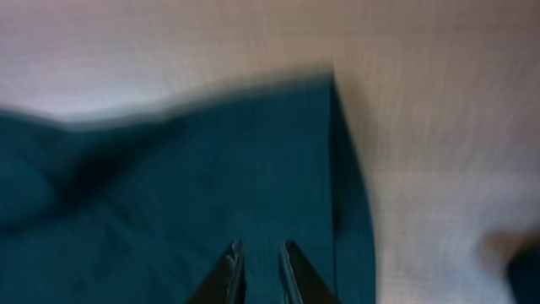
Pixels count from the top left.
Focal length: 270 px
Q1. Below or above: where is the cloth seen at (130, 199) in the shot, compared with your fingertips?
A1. In the shot, the cloth seen at (130, 199) is above the fingertips.

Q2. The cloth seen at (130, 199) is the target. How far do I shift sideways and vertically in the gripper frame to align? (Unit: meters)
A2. Move 0.107 meters to the left and 0.051 meters down.

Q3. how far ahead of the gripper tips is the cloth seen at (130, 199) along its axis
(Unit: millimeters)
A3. Approx. 105 millimeters.

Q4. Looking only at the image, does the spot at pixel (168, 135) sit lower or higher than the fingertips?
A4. The spot at pixel (168, 135) is higher in the image.

